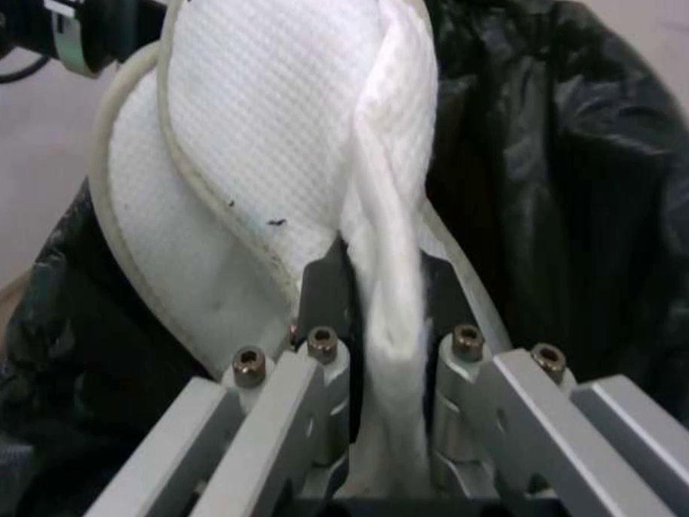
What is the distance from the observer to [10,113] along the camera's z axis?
0.571 metres

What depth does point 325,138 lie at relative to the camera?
0.373 ft

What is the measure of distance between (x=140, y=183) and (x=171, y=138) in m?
0.024

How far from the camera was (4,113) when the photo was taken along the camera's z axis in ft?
1.861

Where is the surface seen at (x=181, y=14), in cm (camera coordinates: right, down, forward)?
(-6.1, -6.9, 13.7)

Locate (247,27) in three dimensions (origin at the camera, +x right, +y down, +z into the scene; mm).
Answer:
(-33, -58, 124)

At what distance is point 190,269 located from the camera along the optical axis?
162mm

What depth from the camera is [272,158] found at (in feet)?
0.409

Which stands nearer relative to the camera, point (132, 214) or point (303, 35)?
point (303, 35)

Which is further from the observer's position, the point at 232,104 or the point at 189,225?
the point at 189,225

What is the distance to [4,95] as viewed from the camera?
1.847 feet

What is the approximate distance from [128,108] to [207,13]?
0.154 feet

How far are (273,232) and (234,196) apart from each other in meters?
0.019

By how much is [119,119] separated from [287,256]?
3.49 inches

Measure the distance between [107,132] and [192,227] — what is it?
0.147 feet

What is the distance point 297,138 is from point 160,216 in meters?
0.074

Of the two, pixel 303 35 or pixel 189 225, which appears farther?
pixel 189 225

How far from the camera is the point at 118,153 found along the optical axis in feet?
0.497

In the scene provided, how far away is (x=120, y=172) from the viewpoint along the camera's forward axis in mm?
152

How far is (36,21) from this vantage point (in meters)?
0.183

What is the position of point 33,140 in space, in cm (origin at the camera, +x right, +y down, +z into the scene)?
(-51.5, -14.7, 60.5)
